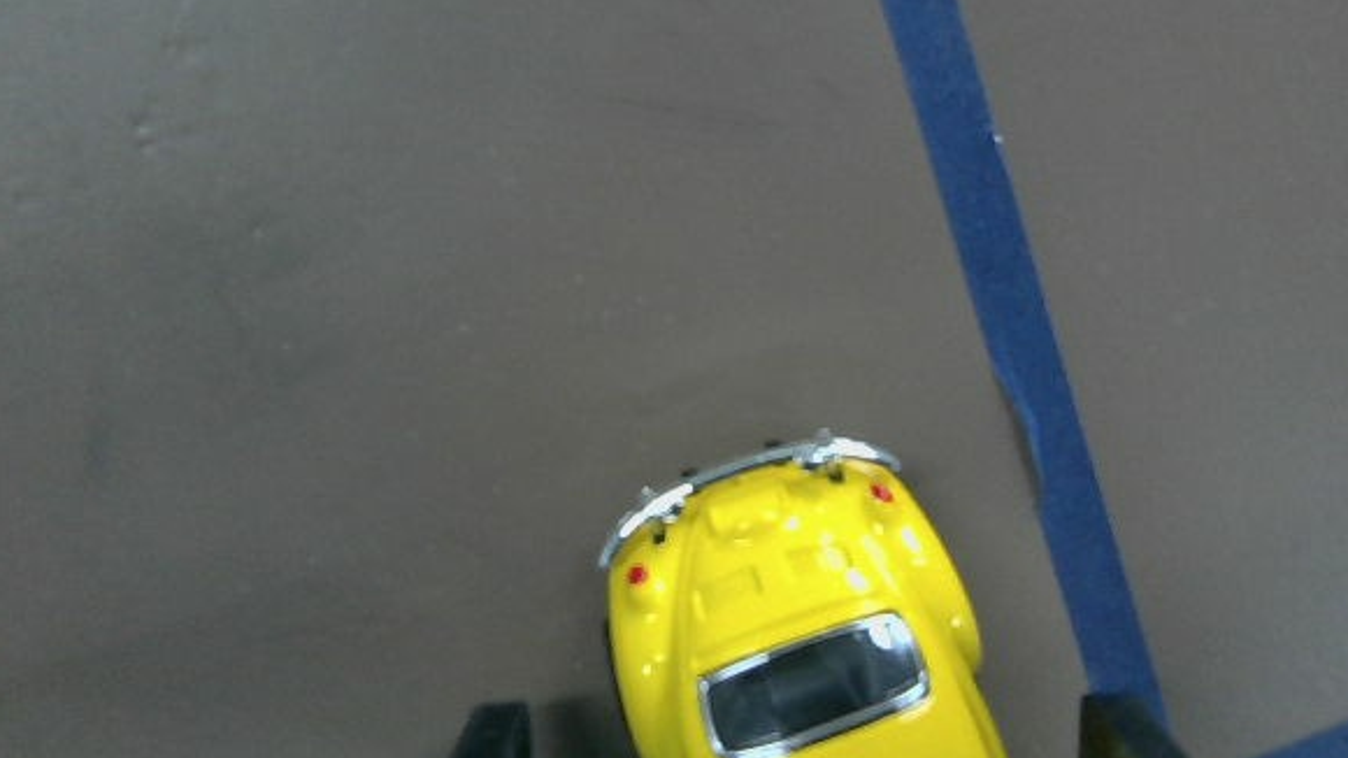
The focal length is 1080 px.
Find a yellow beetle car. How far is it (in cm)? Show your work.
Pixel: (796, 638)
Endpoints: (636, 742), (979, 657)
Size in the image = √((979 - 636)² + (742 - 657)²) = 353 px
Actual size ≈ 4.3 cm
Depth = focal length · actual size / size in the image = 1080 · 4.3 / 353 = 13.2 cm
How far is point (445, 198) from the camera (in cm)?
14.3
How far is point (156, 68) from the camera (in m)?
0.14
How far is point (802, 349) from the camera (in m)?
0.15
